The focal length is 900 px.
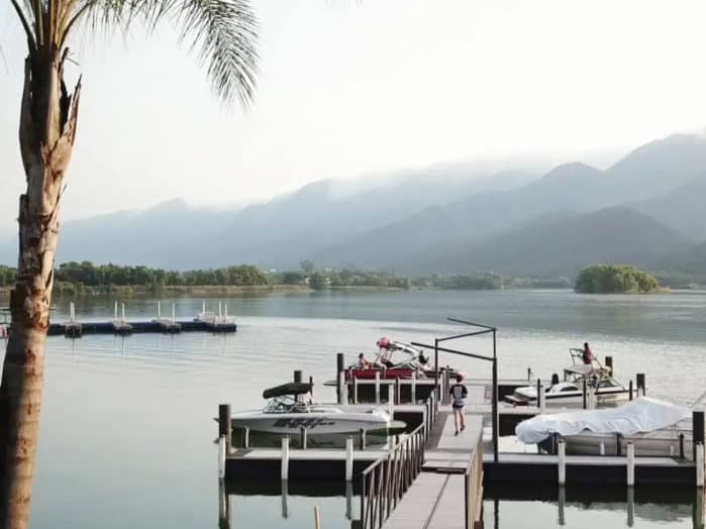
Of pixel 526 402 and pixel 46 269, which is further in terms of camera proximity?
pixel 526 402

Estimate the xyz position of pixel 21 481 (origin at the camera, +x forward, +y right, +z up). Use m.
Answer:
(8.71, -3.16, -2.07)

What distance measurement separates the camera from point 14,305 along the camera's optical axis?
341 inches

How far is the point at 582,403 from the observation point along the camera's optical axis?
34791 mm

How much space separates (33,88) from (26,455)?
3.50 m

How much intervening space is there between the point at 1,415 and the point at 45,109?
291cm

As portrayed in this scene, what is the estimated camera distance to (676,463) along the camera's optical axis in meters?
22.5

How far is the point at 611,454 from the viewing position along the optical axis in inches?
972

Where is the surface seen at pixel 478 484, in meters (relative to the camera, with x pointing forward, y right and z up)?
(19.49, 2.71, -4.74)

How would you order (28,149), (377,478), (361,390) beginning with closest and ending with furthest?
(28,149) → (377,478) → (361,390)

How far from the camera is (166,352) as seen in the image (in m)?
67.8

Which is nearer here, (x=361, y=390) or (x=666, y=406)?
(x=666, y=406)

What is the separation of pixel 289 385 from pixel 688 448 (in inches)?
475

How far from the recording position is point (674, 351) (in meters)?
66.7

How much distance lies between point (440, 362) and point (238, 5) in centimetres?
5246

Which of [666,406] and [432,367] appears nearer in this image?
[666,406]

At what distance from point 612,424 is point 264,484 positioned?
945 centimetres

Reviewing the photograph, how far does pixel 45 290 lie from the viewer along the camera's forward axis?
885 cm

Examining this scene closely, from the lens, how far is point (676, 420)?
23974 mm

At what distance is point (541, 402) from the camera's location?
3299cm

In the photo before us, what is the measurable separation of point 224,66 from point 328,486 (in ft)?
45.6

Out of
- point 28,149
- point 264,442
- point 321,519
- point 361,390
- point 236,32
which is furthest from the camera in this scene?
point 361,390

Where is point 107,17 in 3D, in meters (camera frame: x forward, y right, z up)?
(10.70, -2.89, 2.91)
